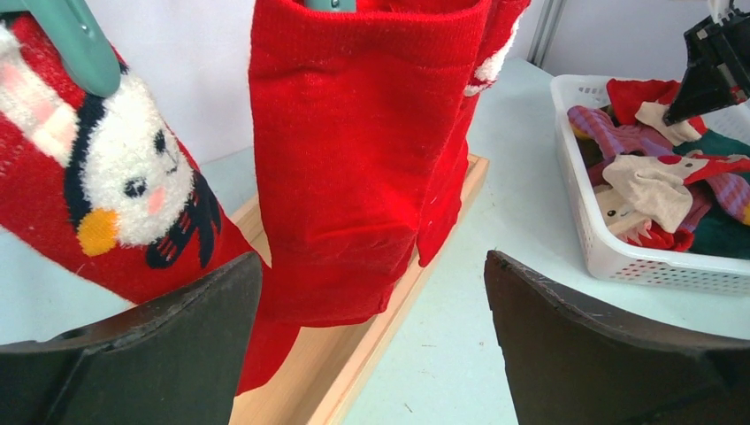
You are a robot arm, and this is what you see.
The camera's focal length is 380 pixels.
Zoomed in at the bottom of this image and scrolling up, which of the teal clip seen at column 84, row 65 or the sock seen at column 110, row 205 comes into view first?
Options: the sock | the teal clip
the sock
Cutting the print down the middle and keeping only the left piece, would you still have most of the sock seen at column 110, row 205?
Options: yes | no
yes
